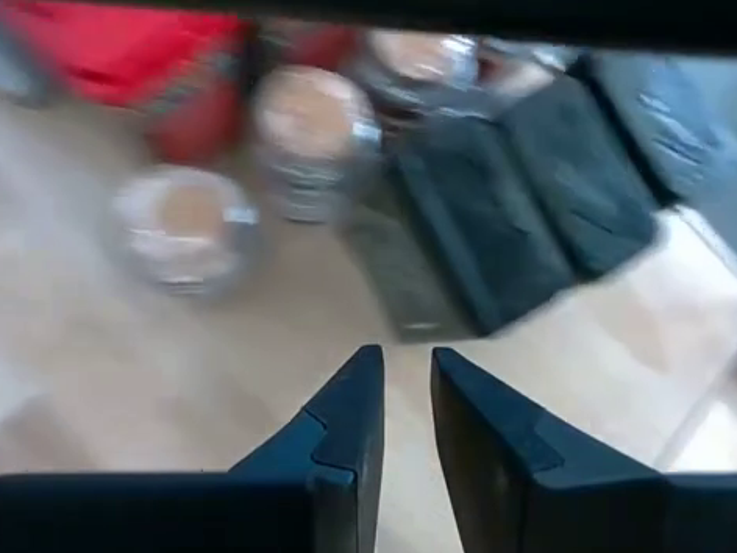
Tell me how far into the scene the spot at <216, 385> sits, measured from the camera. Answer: Roughly 23.3cm.
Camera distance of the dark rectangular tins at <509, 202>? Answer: Roughly 22.9cm.
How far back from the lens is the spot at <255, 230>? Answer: Roughly 24.7cm.
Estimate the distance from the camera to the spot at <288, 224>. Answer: Roughly 25.1cm.
